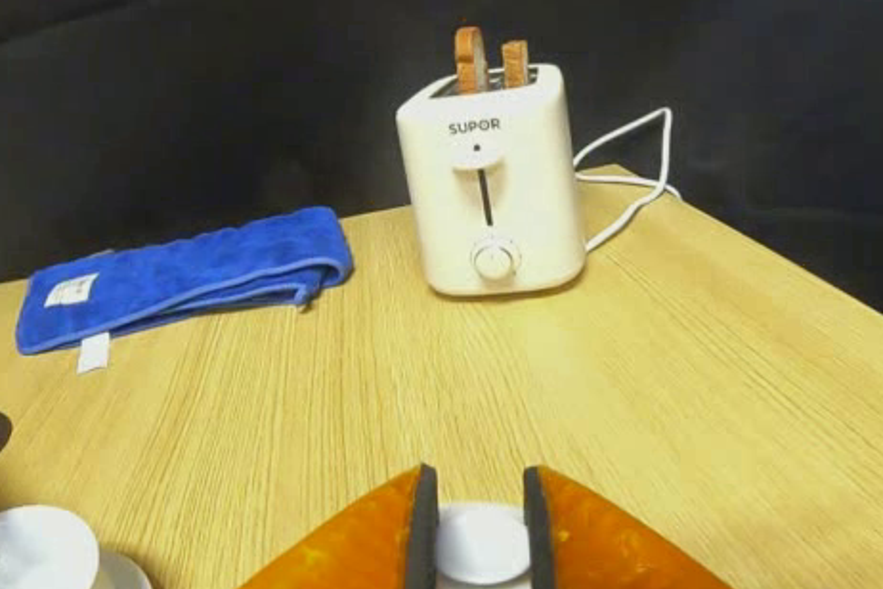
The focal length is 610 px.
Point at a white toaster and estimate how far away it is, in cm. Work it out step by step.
Pixel: (488, 153)
Edges: (410, 194), (573, 171)
Size in pixels = √((573 - 410)² + (194 - 171)²) = 165 px
Real size ≈ 12.1 cm
Depth = focal length × real size / size in pixels = 610 × 12.1 / 165 = 44.7 cm
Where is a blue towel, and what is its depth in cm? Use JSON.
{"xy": [258, 262], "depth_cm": 54.1}
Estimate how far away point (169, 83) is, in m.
0.576
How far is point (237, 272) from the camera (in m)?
0.528
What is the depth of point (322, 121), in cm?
62.9
